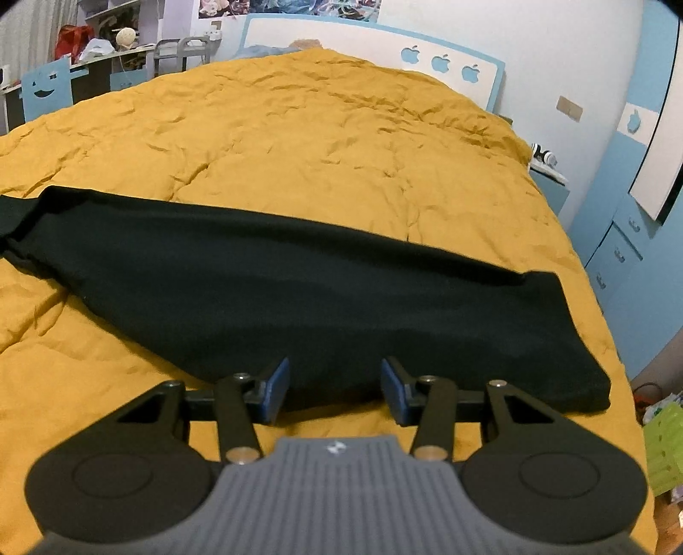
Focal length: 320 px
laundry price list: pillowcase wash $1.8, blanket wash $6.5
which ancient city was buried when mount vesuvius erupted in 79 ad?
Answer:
pompeii
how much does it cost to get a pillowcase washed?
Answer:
a pillowcase wash costs $1.8.
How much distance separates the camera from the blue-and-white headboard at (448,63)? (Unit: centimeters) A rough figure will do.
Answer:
135 cm
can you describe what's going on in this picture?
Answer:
it's a bedroom seen from a gripper's camera, with the gripper's dark fingers at the bottom of the view. a piece of black fabric is spread out on a bed with a yellow cover. there's a desk with stuff on it at the back left and light blue furniture on the right.
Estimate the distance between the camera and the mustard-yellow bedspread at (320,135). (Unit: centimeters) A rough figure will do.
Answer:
68 cm
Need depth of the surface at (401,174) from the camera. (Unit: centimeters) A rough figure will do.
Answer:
56 cm
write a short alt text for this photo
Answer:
a robot gripper faces a black piece of cloth laid across a yellow bed in a bedroom.
